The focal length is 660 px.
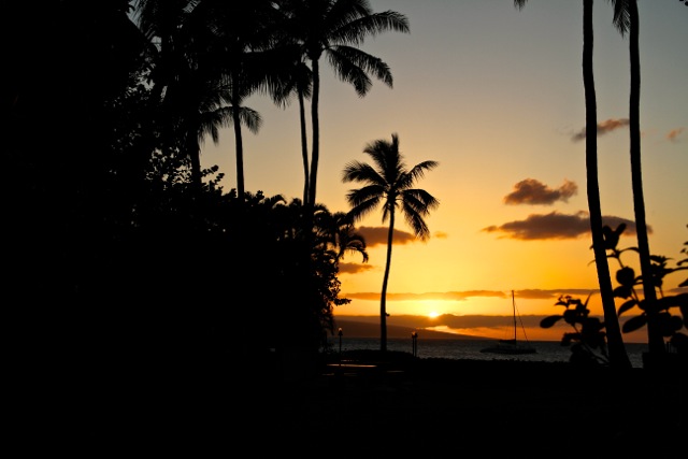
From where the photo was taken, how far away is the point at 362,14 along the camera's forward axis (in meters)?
30.6

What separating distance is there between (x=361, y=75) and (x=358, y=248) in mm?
19112

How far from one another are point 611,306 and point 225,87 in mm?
20673

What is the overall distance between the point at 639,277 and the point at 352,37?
29.7 meters

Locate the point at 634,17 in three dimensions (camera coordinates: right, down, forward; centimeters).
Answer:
(853, -621, 1931)

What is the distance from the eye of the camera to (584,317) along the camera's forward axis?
9.37 ft

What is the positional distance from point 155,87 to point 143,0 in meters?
12.0

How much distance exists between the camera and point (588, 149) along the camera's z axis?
1858 centimetres

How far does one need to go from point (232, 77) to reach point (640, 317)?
28.6m

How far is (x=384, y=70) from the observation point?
103 ft

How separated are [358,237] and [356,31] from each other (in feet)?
69.3

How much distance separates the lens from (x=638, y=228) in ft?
58.3

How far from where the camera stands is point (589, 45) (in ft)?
63.5

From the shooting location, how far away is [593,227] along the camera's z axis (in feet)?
57.6

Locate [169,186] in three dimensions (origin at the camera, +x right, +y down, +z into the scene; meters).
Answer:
(-3.63, -0.89, 13.70)

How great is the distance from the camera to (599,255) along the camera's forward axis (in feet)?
53.4

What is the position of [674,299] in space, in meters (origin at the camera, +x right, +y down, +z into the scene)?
(1.20, 0.25, 2.39)

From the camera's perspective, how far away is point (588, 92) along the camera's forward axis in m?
18.9
